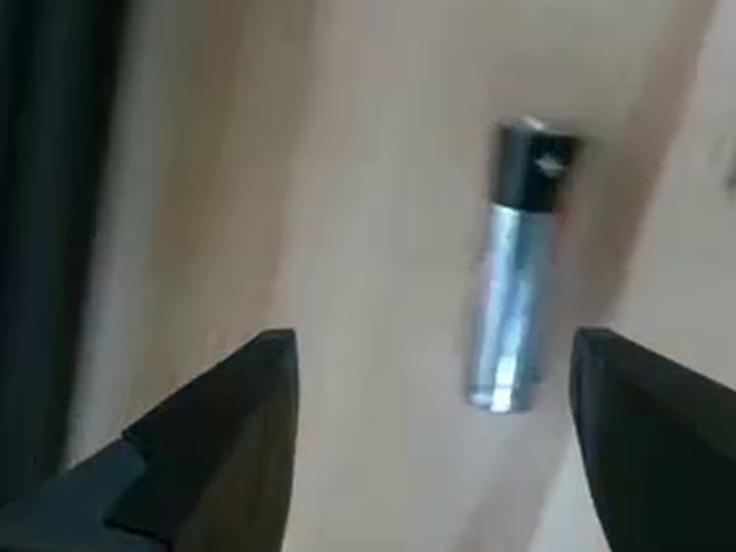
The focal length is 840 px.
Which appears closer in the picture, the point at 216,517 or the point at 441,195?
the point at 216,517

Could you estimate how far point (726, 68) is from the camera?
0.130 m

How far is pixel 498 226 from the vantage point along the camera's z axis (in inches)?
5.48

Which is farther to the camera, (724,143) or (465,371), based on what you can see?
(465,371)

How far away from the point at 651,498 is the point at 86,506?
5.4 cm

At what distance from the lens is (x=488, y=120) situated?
0.139m

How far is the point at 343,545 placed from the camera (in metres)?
0.172

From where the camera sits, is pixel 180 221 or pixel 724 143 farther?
pixel 180 221

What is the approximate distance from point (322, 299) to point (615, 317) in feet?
0.171

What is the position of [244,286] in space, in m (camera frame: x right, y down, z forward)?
(-0.023, 0.002, 0.157)

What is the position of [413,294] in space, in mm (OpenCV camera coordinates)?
(8, 3, 152)

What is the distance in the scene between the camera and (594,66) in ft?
0.437

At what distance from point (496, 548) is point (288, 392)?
0.089 meters

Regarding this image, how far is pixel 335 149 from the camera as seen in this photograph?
0.146 meters

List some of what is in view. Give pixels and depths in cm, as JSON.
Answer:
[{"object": "black edge rail", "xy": [58, 141], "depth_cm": 14.4}]

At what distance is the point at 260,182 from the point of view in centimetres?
15.0

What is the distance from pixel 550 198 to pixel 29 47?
0.292 feet

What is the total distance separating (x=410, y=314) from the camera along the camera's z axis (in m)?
0.153
